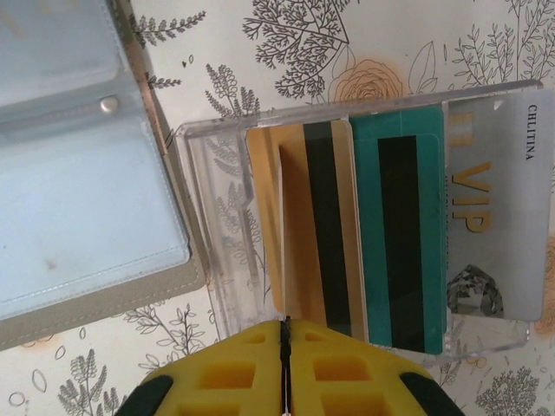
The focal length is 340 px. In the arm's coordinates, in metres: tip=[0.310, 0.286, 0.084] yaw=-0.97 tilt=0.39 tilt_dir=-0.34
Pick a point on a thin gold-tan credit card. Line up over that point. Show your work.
Thin gold-tan credit card: pixel (284, 235)
Going straight down, the gripper lands at: (236, 258)
Offset right in the image ≈ 0.010 m
Offset up in the image ≈ 0.020 m
Image right, in the arm's axes = (cos(yaw), sin(yaw)) = (cos(-0.97), sin(-0.97)) = (0.565, -0.825)
Image up, in the arm's axes = (-sin(yaw), cos(yaw)) = (0.825, 0.565)
Move = offset right * image right + offset up * image up = 0.010 * (0.565, -0.825) + 0.020 * (0.825, 0.565) = (0.022, 0.003) m
Target = tip + move = (0.310, 0.286) + (0.022, 0.003) = (0.332, 0.289) m
Length of the move = sqrt(0.022^2 + 0.003^2) = 0.022 m
Lined up already (within 0.02 m)? 0.022 >= 0.02, so no
